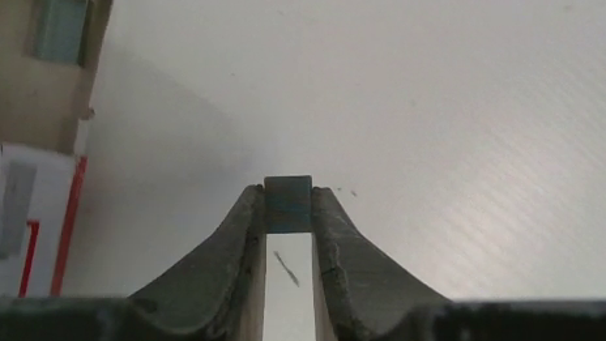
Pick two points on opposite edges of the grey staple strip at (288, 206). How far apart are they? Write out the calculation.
Physical span ≈ 1.5 cm
Edges: (288, 177), (288, 233)
Apparent span = 233 - 177 = 56 px
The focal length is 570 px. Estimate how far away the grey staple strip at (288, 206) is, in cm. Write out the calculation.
Distance from the camera = focal length × physical span / apparent span = 570 × 1.5 / 56 = 15.3 cm
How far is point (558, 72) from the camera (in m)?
0.193
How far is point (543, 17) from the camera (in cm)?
19.3
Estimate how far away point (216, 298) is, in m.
0.077
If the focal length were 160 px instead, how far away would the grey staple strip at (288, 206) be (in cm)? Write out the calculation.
Distance from the camera = focal length × physical span / apparent span = 160 × 1.5 / 56 = 4.3 cm
